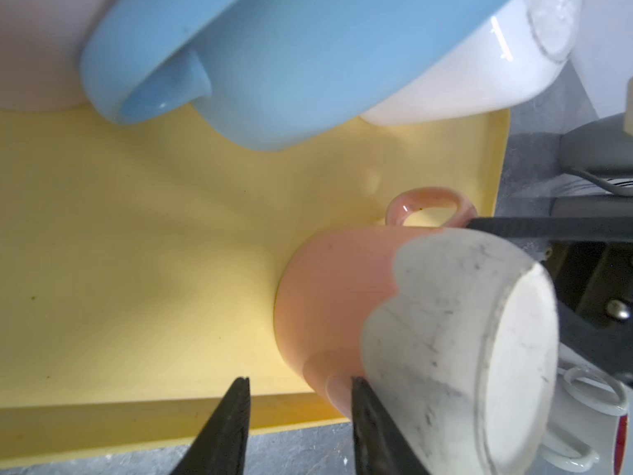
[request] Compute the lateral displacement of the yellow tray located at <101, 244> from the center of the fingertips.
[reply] 73 mm to the left
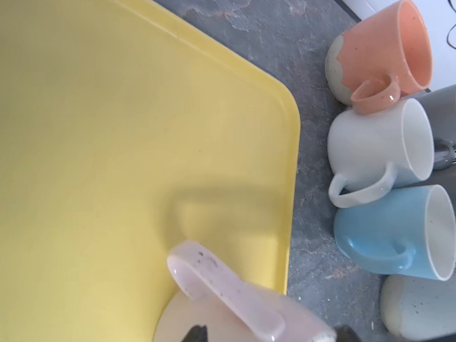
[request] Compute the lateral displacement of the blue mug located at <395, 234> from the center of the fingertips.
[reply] 114 mm to the right
